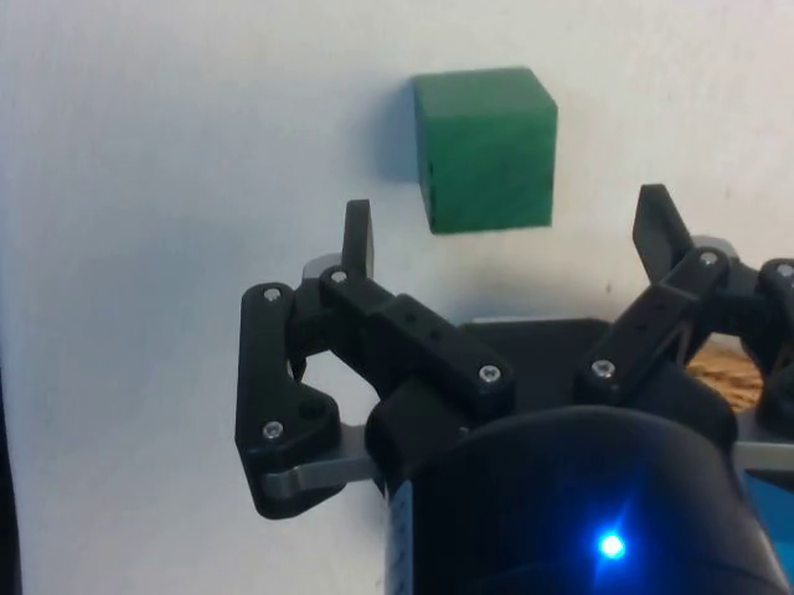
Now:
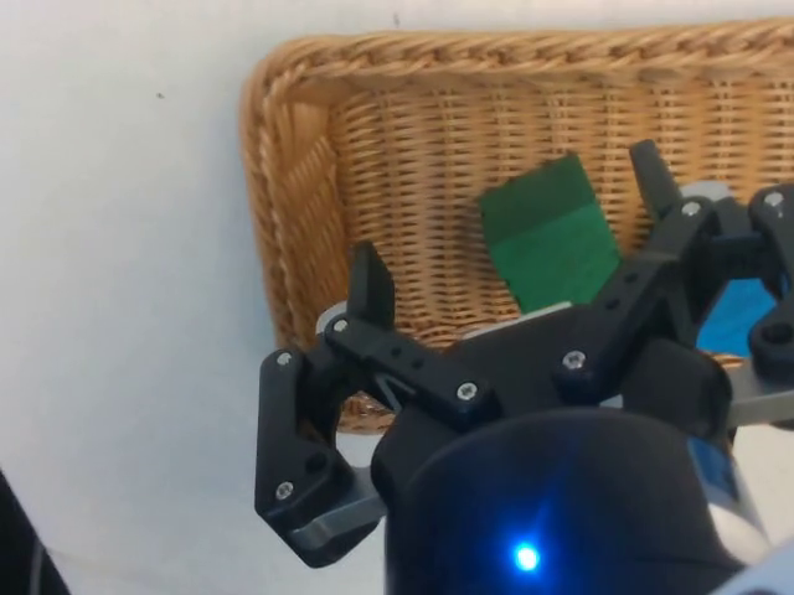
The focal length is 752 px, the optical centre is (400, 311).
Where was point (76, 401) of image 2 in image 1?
[144, 514]
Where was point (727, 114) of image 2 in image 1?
out of view
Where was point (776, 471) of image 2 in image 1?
out of view
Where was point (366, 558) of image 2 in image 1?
out of view
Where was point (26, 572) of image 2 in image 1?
out of view
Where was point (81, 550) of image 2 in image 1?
out of view
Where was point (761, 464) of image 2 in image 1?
out of view
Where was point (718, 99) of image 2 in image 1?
out of view
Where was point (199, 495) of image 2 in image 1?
out of view
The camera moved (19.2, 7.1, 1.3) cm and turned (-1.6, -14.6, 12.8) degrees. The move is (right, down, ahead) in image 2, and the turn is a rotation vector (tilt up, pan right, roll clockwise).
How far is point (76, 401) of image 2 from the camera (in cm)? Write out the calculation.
Match in image 1: (144, 514)
Lens distortion: small
With the camera's turn undone = (144, 514) rotated by (1.6, 14.6, -12.8) degrees = (390, 512)
Shift in x = 390 - 76 = 314 px
Pixels from centre = 390 - 400 = -10 px
Depth = (focal length * move right - pixels from centre * move ahead) / shift = (752 * 19.2 - (-10) * 1.3) / 314 = (14438.4 - (-13)) / 314 = 14451.4 / 314 = 46.0 cm
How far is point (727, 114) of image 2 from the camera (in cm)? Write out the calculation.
Match in image 1: out of view, so can't triangulate
Estimated depth ≈ 33.8 cm
